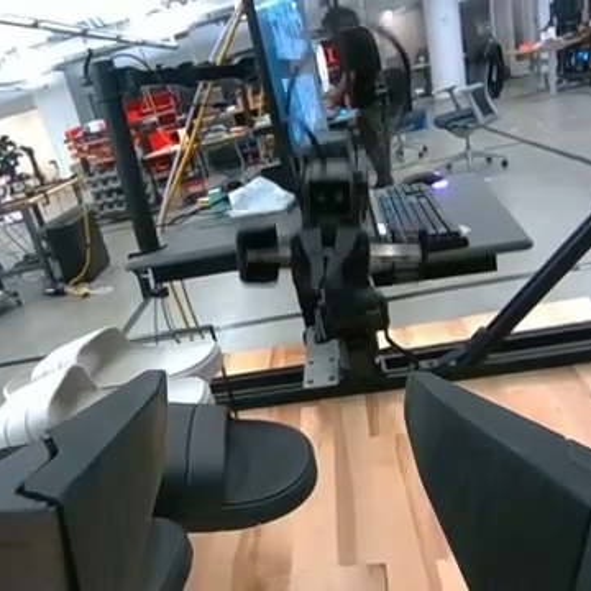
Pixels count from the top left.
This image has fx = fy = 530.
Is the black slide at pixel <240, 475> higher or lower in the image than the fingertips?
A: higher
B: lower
B
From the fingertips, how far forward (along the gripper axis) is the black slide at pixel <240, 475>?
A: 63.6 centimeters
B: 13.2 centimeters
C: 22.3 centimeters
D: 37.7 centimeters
C
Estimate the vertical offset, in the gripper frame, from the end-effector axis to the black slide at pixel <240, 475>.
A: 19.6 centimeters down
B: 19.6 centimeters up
A
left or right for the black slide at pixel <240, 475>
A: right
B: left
B
